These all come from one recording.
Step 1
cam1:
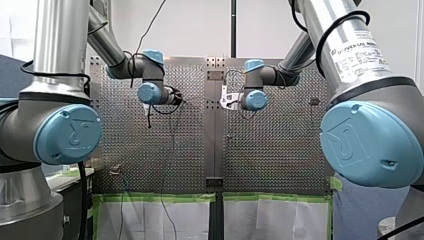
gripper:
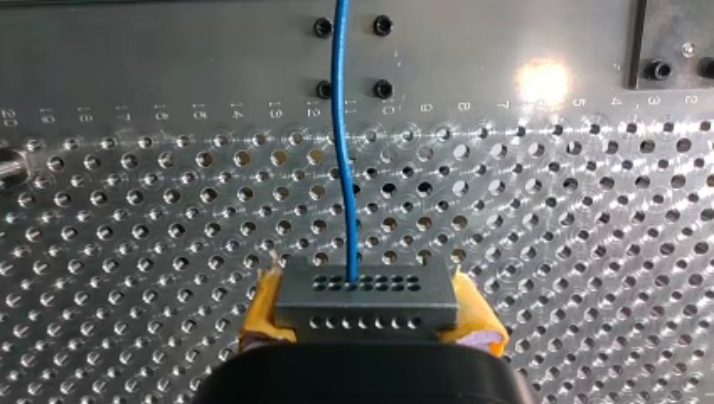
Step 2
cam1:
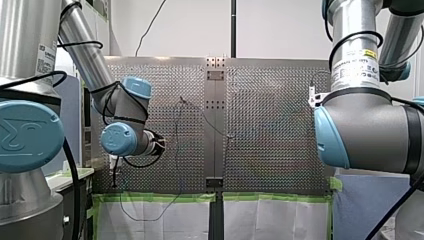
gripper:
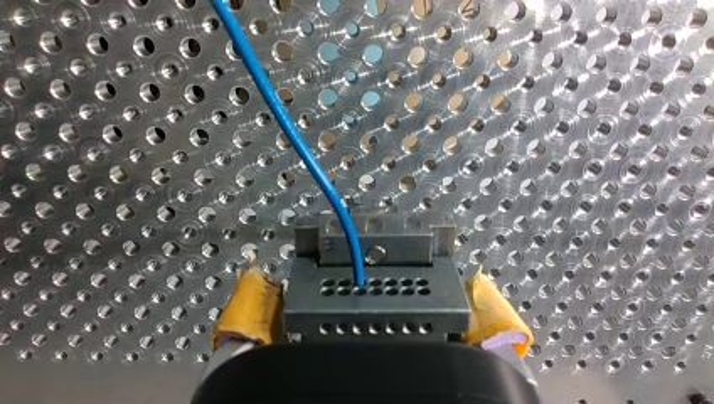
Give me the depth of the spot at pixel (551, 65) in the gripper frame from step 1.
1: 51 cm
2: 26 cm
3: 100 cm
2
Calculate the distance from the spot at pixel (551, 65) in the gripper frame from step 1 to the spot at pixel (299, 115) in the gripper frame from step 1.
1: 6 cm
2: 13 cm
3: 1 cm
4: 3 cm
2
